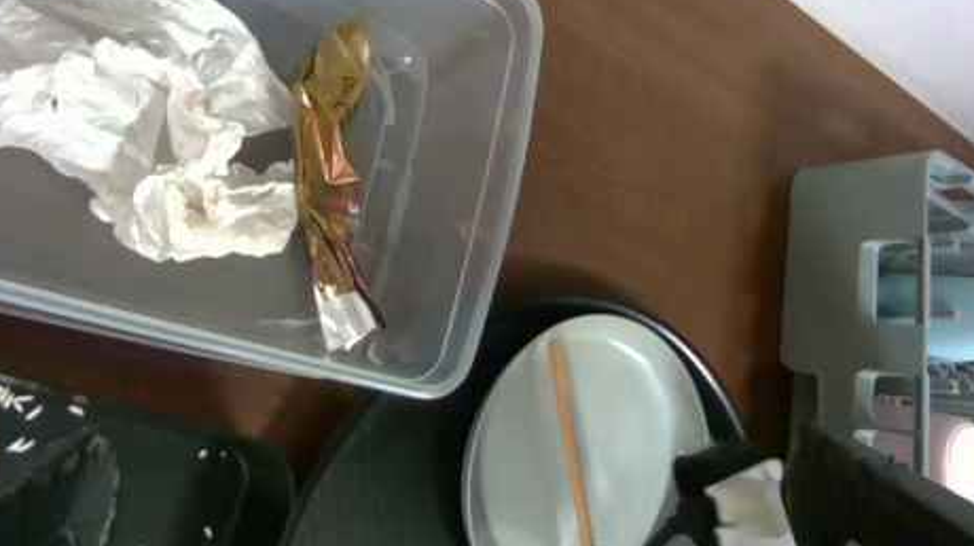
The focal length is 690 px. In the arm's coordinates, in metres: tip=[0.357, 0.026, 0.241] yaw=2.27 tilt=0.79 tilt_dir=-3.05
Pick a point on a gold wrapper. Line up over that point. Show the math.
Gold wrapper: at (331, 83)
Going straight down, the gripper lands at: (174, 373)
Gap right in the picture ≈ 0.055 m
Gap up in the picture ≈ 0.137 m
Picture right, in the arm's axes = (cos(yaw), sin(yaw)) = (cos(2.27), sin(2.27)) = (-0.644, 0.765)
Picture up, in the arm's axes = (-sin(yaw), cos(yaw)) = (-0.765, -0.644)
Move = gap right × picture right + gap up × picture up = 0.055 × (-0.644, 0.765) + 0.137 × (-0.765, -0.644) = (-0.140, -0.046) m
Target = tip + move = (0.357, 0.026) + (-0.140, -0.046) = (0.217, -0.020) m
Distance to move = √((-0.140)² + (-0.046)²) = 0.147 m
Lined up before moving (within 0.02 m)? 0.147 ≥ 0.02, so no
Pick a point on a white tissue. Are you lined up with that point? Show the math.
White tissue: at (85, 51)
Going straight down, the gripper lands at: (174, 373)
Gap right in the picture ≈ -0.049 m
Gap up in the picture ≈ 0.125 m
Picture right, in the arm's axes = (cos(yaw), sin(yaw)) = (cos(2.27), sin(2.27)) = (-0.644, 0.765)
Picture up, in the arm's axes = (-sin(yaw), cos(yaw)) = (-0.765, -0.644)
Move = gap right × picture right + gap up × picture up = -0.049 × (-0.644, 0.765) + 0.125 × (-0.765, -0.644) = (-0.064, -0.118) m
Target = tip + move = (0.357, 0.026) + (-0.064, -0.118) = (0.293, -0.092) m
Distance to move = √((-0.064)² + (-0.118)²) = 0.134 m
Lined up (within 0.02 m)? 0.134 ≥ 0.02, so no
